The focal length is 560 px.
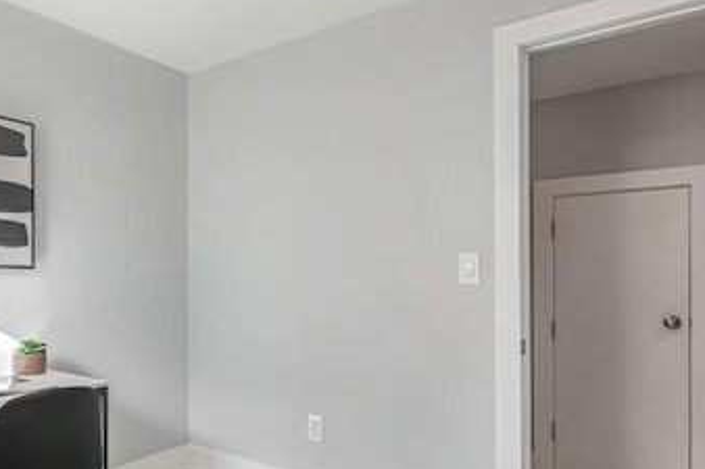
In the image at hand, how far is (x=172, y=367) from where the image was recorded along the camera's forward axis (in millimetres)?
2987

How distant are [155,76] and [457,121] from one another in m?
1.65

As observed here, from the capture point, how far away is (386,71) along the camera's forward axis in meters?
2.61

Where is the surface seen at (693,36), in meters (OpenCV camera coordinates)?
(1.41, -0.84, 2.77)

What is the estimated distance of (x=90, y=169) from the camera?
256 centimetres

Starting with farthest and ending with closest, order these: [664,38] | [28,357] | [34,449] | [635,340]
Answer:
1. [635,340]
2. [664,38]
3. [28,357]
4. [34,449]

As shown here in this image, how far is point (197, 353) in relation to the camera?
121 inches

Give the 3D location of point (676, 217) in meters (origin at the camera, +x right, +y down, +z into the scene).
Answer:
(1.60, -0.08, 3.26)

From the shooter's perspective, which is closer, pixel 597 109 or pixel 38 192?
pixel 38 192

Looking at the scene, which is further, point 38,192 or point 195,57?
point 195,57

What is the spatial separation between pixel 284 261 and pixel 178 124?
106cm

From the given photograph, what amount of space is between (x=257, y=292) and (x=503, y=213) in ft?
4.24

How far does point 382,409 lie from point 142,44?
2.15 m

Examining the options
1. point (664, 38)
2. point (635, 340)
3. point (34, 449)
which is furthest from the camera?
point (635, 340)

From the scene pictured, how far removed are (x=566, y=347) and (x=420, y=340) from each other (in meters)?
1.37

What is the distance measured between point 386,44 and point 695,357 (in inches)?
86.6

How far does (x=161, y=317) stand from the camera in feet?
9.65

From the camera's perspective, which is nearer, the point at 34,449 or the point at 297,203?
the point at 34,449

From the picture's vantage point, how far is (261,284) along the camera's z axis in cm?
291

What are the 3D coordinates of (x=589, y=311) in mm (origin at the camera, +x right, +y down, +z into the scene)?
(1275, 443, 3450)

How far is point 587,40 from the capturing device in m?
2.29

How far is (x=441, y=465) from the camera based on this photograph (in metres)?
2.42

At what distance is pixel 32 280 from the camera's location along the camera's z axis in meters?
2.25
